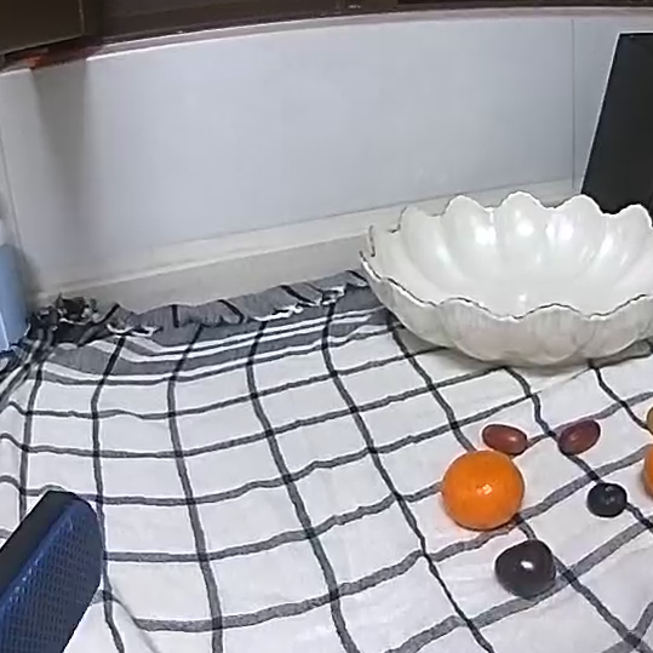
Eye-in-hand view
**Question:** If a tracker's offset is estimated x minus true x (rightward positive), and it put the estimate on the orange at (x=480, y=486) when the truth was the black knife block at (x=642, y=141), is the offset positive or negative?
**Answer:** Negative.

**Question:** To shove the white bowl at (x=527, y=284) toward the middle of the image, which side of it do you press on, right or left?
**Answer:** Right.

**Question:** To separate the black knife block at (x=642, y=141) from the orange at (x=480, y=486) by inserting the gripper between them, on which side of the black knife block at (x=642, y=141) does it enter in the image, left or right?
**Answer:** Left.

**Question:** In pixel coordinates where y counts downward from the top row, which of the black knife block at (x=642, y=141) or the orange at (x=480, y=486) has the smaller y value?
**Answer:** The black knife block.

